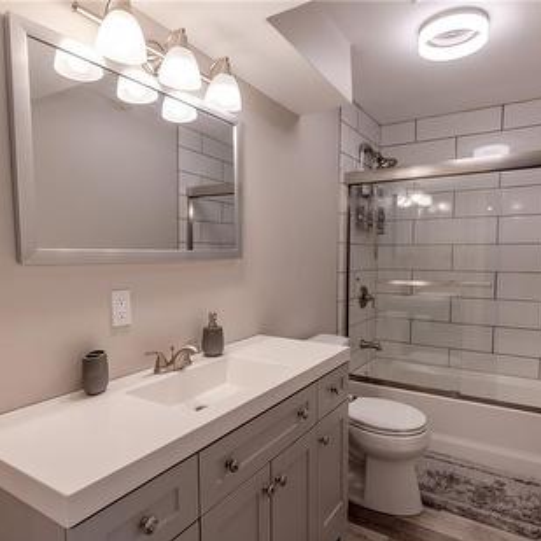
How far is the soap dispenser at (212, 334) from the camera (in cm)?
151.7
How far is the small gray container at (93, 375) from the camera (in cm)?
111.3
